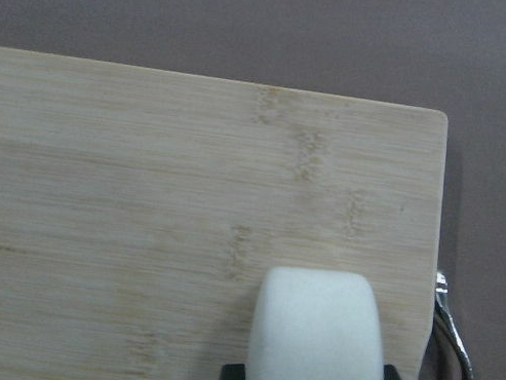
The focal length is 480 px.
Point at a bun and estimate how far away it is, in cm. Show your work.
Pixel: (313, 323)
Endpoints: (253, 323), (380, 323)
Size in pixels = 380 - 253 = 127 px
Actual size: about 3.8 cm
Depth = focal length * actual size / size in pixels = 480 * 3.8 / 127 = 14.4 cm
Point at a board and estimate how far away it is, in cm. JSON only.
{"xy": [152, 195], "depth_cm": 17.3}
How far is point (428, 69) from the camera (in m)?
0.20
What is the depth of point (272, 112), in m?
0.18
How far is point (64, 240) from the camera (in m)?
0.17
